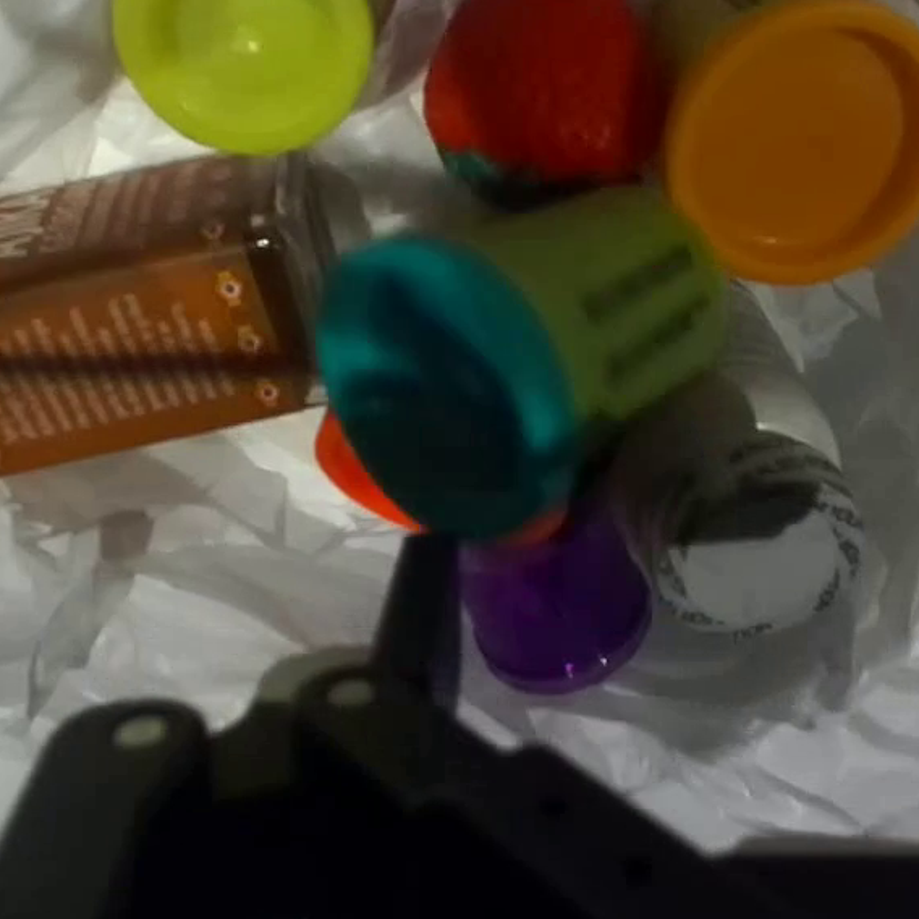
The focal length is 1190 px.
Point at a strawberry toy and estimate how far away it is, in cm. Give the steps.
Pixel: (544, 81)
Edge pixels: (431, 131), (642, 33)
Size in the image = √((642 - 431)² + (131 - 33)²) = 233 px
Actual size ≈ 4.2 cm
Depth = focal length · actual size / size in the image = 1190 · 4.2 / 233 = 21.5 cm
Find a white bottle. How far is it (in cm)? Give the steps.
Pixel: (724, 482)
Edge pixels: (675, 393), (805, 619)
Size in the image = √((805 - 675)² + (619 - 393)²) = 261 px
Actual size ≈ 4.6 cm
Depth = focal length · actual size / size in the image = 1190 · 4.6 / 261 = 21.0 cm
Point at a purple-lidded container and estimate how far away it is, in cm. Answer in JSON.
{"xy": [559, 591], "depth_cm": 22.4}
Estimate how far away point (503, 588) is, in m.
0.224
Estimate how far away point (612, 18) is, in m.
0.197
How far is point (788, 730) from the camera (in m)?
0.260
